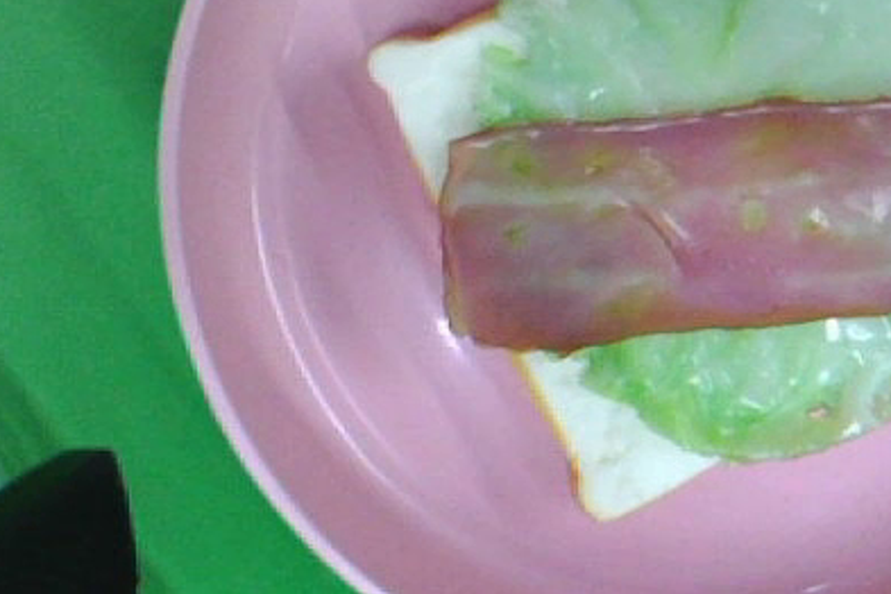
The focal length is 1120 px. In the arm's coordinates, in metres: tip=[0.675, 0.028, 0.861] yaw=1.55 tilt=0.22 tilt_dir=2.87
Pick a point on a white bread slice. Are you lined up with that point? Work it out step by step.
White bread slice: pixel (626, 468)
Spot straight below the gripper: (543, 320)
Error right in the image: about 0.018 m
Error up in the image: about -0.033 m
Image right, in the arm's axes = (cos(yaw), sin(yaw)) = (cos(1.55), sin(1.55)) = (0.021, 1.000)
Image up, in the arm's axes = (-sin(yaw), cos(yaw)) = (-1.000, 0.021)
Move = error right * image right + error up * image up = 0.018 * (0.021, 1.000) + (-0.033) * (-1.000, 0.021) = (0.033, 0.017) m
Goal = tip + move = (0.675, 0.028) + (0.033, 0.017) = (0.708, 0.045) m
Distance to move = sqrt(0.033^2 + 0.017^2) = 0.037 m
Lined up (within 0.02 m)? 0.037 >= 0.02, so no
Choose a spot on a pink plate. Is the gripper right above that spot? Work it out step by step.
Pink plate: pixel (819, 576)
Spot straight below the gripper: (543, 320)
Error right in the image: about 0.061 m
Error up in the image: about -0.060 m
Image right, in the arm's axes = (cos(yaw), sin(yaw)) = (cos(1.55), sin(1.55)) = (0.021, 1.000)
Image up, in the arm's axes = (-sin(yaw), cos(yaw)) = (-1.000, 0.021)
Move = error right * image right + error up * image up = 0.061 * (0.021, 1.000) + (-0.060) * (-1.000, 0.021) = (0.061, 0.060) m
Goal = tip + move = (0.675, 0.028) + (0.061, 0.060) = (0.736, 0.088) m
Distance to move = sqrt(0.061^2 + 0.060^2) = 0.086 m
Lined up (within 0.02 m)? 0.086 >= 0.02, so no
